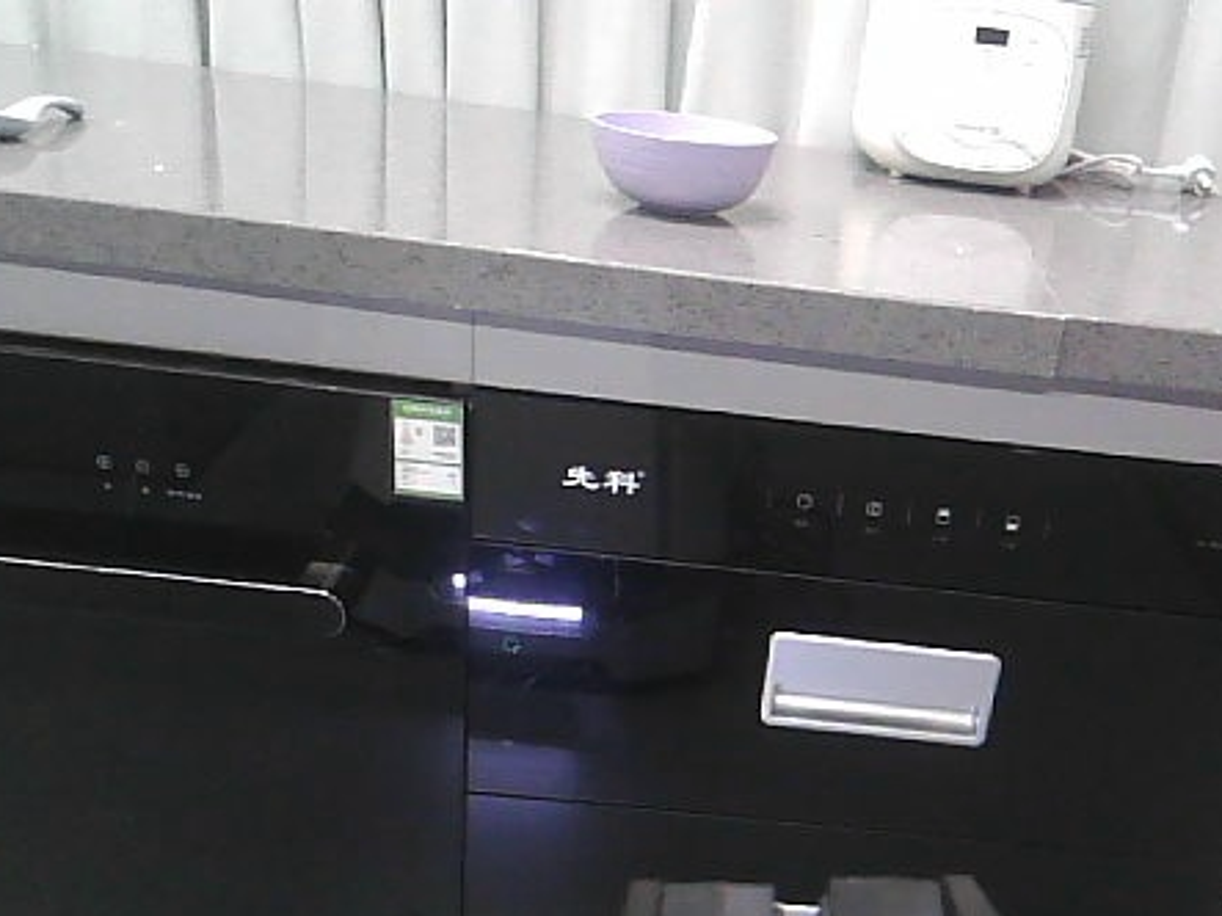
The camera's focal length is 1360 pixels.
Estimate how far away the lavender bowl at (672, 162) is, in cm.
94.7
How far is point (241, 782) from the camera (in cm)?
99.8
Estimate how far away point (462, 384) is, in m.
0.875
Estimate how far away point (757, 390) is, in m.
0.877
